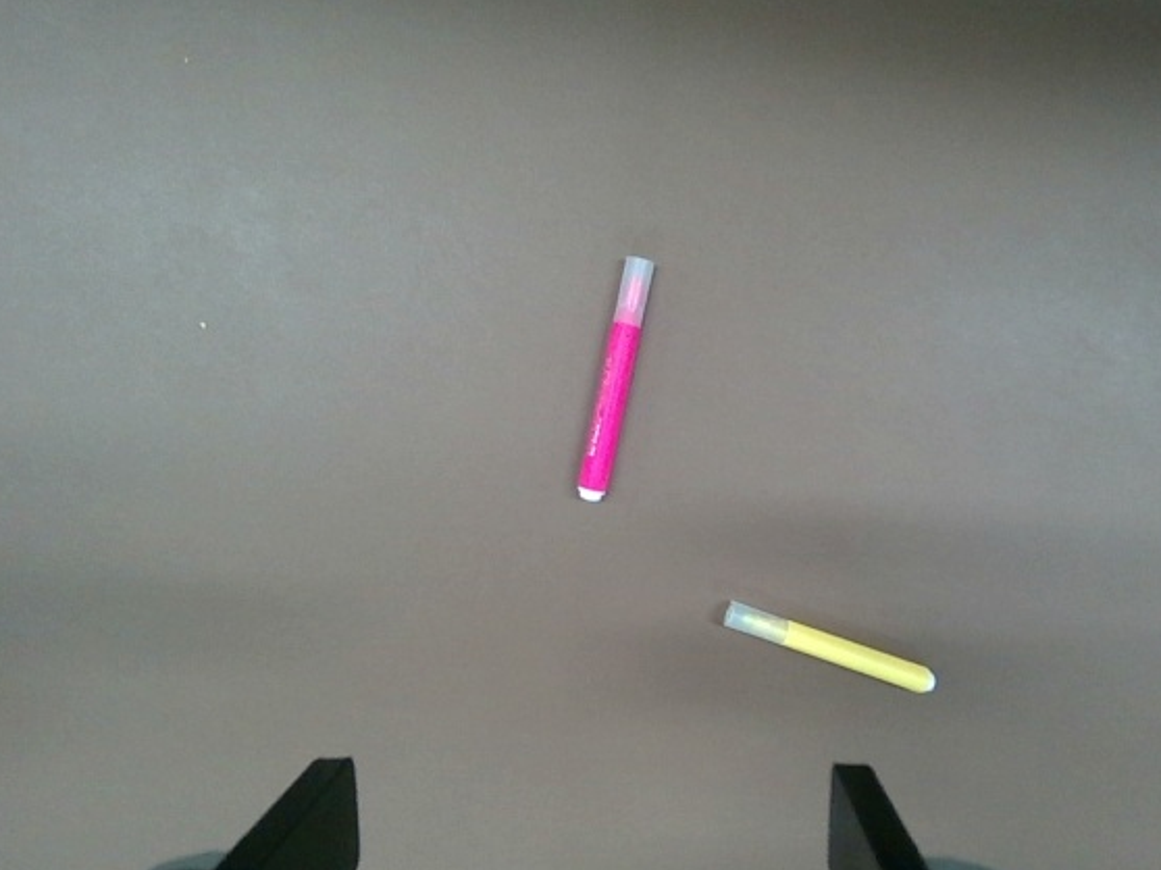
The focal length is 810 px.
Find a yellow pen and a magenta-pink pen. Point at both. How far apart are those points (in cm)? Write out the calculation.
Yellow pen: at (750, 621), depth ≈ 46.9 cm
Magenta-pink pen: at (625, 329), depth ≈ 43.7 cm
Gap in the image plane ≈ 17.8 cm
Depth gap = 46.9 − 43.7 = 3.2 cm
Total distance = √(gap in the image plane² + depth gap²) = √(17.8² + 3.2²) = 18.1 cm
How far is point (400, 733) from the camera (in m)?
0.467
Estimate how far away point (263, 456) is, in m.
0.439
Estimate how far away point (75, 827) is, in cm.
45.9
